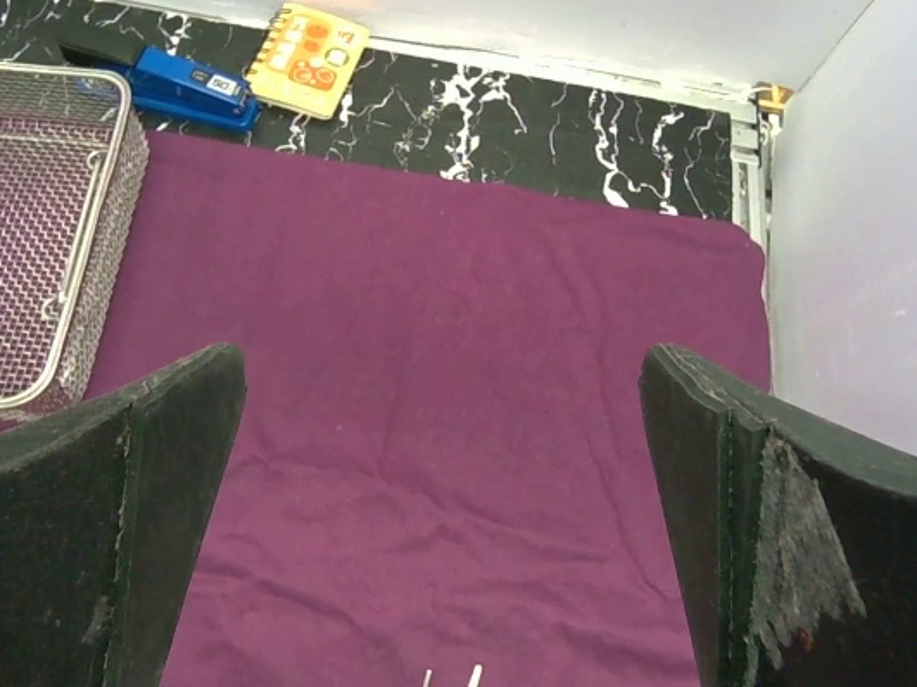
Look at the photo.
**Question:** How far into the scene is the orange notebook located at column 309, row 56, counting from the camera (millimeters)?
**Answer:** 586 mm

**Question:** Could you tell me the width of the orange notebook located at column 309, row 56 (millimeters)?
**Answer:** 81 mm

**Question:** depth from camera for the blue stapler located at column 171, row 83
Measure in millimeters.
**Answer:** 527 mm

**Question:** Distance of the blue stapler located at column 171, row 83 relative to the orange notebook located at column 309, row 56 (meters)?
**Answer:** 0.118 m

